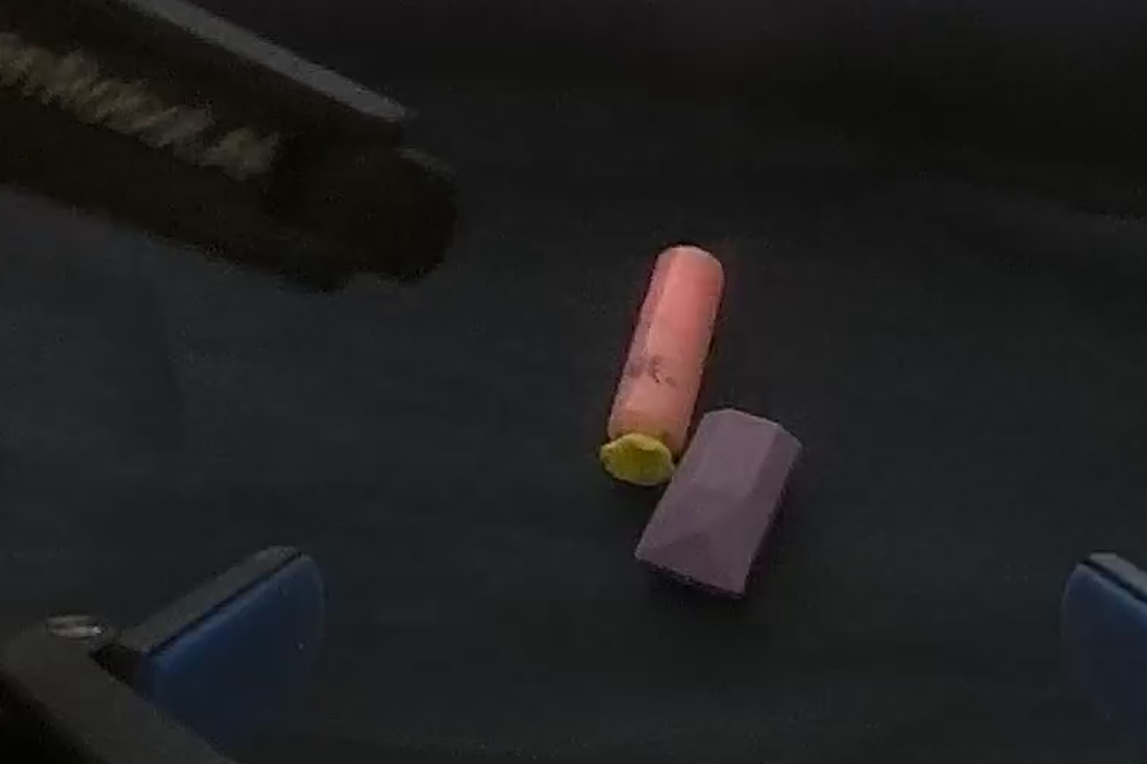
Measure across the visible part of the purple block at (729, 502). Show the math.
True size ≈ 2.2 cm
Opposite edges: (672, 479), (773, 520)
Apparent size = √((773 - 672)² + (520 - 479)²) = 109 px
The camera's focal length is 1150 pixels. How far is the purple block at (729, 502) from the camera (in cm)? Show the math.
Depth = focal length × true size / apparent size = 1150 × 2.2 / 109 = 23.2 cm
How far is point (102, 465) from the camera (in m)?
0.239
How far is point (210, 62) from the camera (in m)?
0.094
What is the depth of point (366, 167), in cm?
10.7
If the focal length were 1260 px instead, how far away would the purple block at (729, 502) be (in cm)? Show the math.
Depth = focal length × true size / apparent size = 1260 × 2.2 / 109 = 25.4 cm
